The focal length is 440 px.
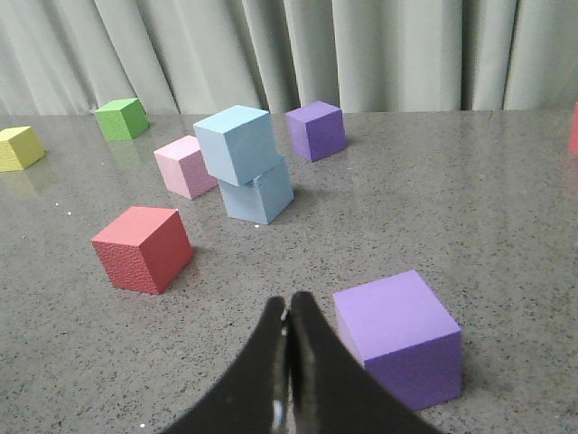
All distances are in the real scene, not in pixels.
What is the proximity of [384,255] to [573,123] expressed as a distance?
0.930ft

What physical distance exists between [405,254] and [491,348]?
0.12m

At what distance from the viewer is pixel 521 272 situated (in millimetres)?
375

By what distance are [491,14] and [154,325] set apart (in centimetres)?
57.2

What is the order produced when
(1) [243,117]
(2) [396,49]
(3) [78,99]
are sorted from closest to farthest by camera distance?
(1) [243,117], (2) [396,49], (3) [78,99]

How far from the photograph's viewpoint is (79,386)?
35.8cm

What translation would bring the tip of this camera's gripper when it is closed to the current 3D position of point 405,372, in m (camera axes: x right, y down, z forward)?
(0.068, 0.067, 0.151)

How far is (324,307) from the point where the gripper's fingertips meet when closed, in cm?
27.2

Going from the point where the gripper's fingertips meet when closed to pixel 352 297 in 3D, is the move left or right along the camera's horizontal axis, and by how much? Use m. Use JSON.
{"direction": "right", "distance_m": 0.042}

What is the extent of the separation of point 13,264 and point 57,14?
663mm

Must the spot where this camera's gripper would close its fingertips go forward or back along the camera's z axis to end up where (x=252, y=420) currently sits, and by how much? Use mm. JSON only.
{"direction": "back", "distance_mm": 52}

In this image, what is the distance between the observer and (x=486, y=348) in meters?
0.32

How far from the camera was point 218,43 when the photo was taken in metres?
0.81

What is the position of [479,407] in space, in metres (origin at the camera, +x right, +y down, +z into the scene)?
(0.121, 0.126, 0.282)

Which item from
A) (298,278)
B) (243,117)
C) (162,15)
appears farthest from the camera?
(162,15)

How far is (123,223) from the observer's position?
17.63 inches

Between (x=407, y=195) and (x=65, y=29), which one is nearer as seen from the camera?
(x=407, y=195)

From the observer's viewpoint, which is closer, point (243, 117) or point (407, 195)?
point (243, 117)

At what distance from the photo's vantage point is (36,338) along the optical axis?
41.6cm

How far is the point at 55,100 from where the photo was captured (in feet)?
3.57

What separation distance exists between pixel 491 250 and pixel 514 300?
65 mm

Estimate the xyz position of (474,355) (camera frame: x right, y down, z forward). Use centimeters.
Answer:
(13.2, 10.4, 31.5)

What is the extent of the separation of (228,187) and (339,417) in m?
0.45

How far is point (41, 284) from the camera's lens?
490mm

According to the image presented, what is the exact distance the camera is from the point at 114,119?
2.730ft

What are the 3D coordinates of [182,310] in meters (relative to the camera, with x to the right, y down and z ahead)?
(-0.095, 0.096, 0.411)

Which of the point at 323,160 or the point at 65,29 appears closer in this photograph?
the point at 323,160
